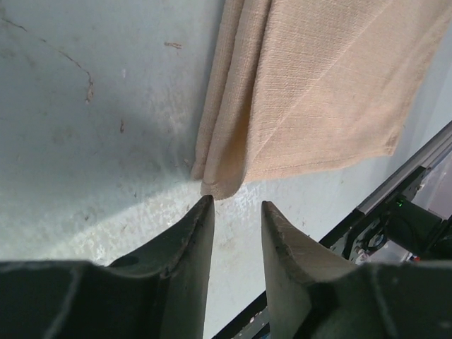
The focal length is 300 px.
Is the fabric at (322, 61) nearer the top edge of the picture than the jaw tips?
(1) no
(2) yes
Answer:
(2) yes
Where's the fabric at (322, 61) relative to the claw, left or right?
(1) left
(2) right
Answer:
(2) right
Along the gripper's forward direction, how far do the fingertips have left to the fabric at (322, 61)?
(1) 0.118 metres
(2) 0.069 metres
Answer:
(2) 0.069 metres
